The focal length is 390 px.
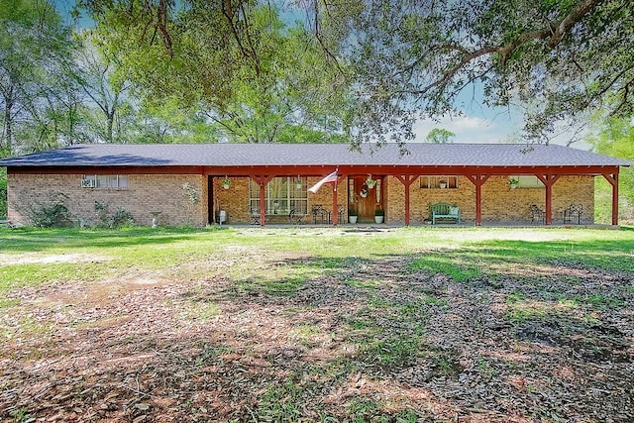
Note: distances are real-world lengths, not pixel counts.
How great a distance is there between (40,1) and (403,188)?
14403 millimetres

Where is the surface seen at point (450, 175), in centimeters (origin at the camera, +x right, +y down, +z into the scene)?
(572, -153, 1692)

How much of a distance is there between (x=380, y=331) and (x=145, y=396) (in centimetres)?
210

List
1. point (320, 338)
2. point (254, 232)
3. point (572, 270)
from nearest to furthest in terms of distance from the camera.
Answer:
1. point (320, 338)
2. point (572, 270)
3. point (254, 232)

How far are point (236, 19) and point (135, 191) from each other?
11245mm

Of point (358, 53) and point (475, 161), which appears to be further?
point (475, 161)

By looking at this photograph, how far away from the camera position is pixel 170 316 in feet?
13.8

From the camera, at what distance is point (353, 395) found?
2.53 metres

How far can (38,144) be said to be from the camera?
2555 cm

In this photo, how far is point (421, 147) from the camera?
18.8m

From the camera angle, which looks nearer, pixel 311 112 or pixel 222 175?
pixel 311 112

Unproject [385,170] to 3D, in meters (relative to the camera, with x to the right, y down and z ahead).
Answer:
(2.69, -1.59, 15.41)

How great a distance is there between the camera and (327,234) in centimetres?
1284

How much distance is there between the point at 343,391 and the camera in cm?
259

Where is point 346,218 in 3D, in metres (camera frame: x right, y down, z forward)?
(1.29, 0.31, 17.44)

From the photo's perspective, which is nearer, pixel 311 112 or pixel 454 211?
pixel 311 112

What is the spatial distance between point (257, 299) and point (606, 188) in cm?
2487

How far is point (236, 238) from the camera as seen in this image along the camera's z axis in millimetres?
11695

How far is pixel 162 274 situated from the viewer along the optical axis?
20.8ft

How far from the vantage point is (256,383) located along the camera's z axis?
2701mm

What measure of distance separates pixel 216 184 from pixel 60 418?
15.8 meters

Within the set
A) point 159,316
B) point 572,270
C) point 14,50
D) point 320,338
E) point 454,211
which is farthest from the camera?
point 14,50

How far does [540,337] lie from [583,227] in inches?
570
